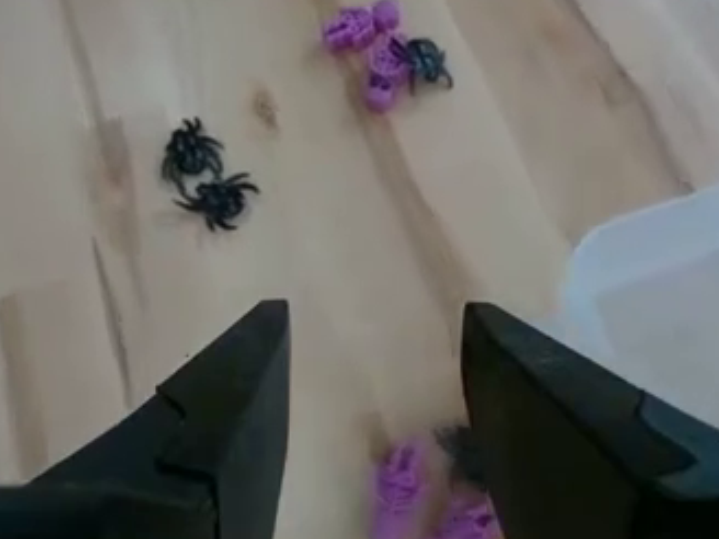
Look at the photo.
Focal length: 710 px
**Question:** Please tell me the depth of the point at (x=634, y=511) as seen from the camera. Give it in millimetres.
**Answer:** approx. 64mm

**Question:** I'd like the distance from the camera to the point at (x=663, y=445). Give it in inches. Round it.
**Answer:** approx. 3in

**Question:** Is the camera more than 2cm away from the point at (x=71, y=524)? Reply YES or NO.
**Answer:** YES

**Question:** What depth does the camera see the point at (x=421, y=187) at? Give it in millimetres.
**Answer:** approx. 284mm

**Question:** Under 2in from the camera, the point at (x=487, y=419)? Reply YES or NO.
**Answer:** NO

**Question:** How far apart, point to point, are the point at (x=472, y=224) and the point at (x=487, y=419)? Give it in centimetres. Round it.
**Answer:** approx. 19cm

